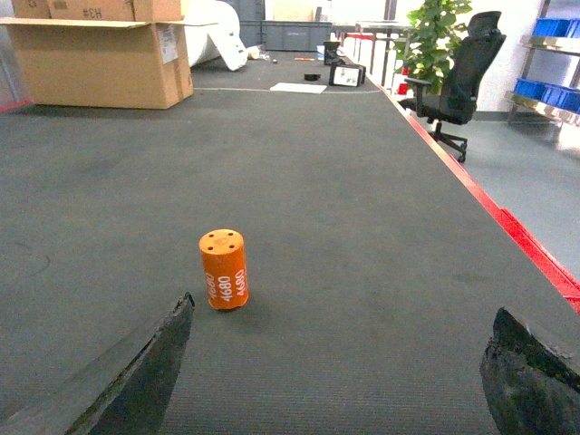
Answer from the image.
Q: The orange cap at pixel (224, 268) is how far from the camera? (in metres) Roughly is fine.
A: ~0.37 m.
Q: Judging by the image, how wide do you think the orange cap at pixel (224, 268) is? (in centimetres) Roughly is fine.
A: ~4 cm.
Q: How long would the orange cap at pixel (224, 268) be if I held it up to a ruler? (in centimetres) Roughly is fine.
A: ~9 cm.
